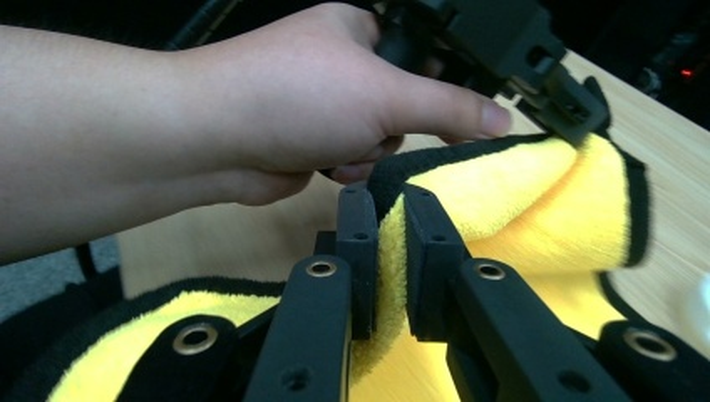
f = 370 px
- distance from the surface at (22, 61) to the surface at (508, 164) (meters): 0.193
- the surface at (164, 131) → the surface at (51, 275) length (meters): 1.011
- camera depth of the surface at (494, 22) (meters): 0.133
- 3D dist the surface at (553, 221) to the surface at (131, 118) (meters): 0.183
- farthest of the surface at (164, 131) and the surface at (51, 275): surface at (51, 275)
- far object the surface at (22, 61) vs the surface at (508, 164): surface at (508, 164)
- nearer of the surface at (553, 221) and the surface at (131, 118): surface at (131, 118)
